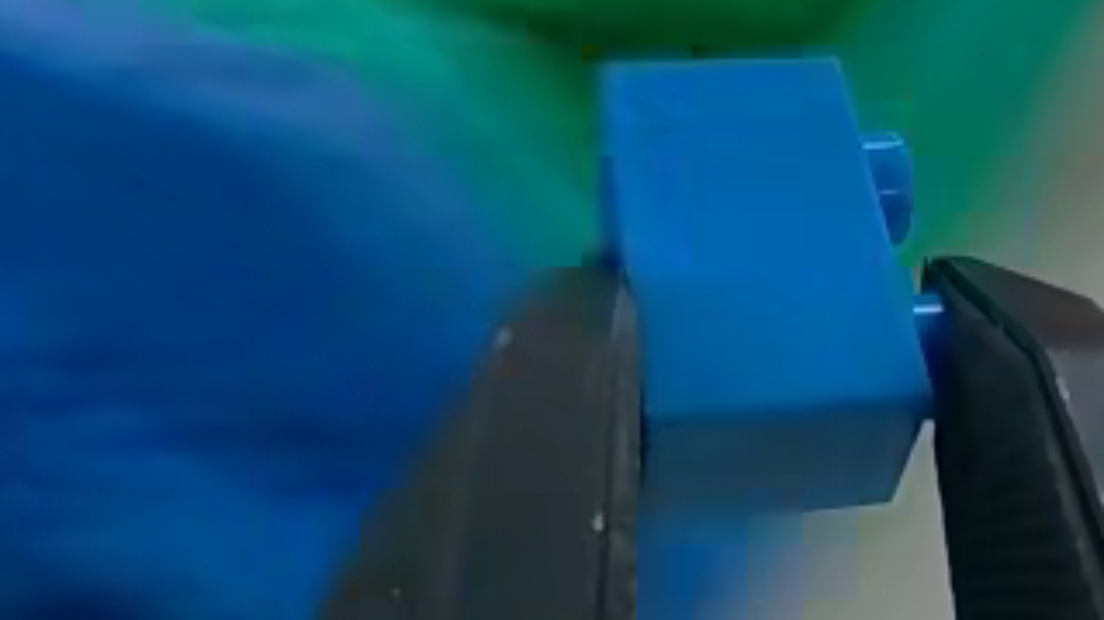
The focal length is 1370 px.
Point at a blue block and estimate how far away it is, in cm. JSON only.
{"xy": [759, 275], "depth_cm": 9.3}
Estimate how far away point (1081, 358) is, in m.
0.076
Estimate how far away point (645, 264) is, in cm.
9.4
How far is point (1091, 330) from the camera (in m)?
0.080
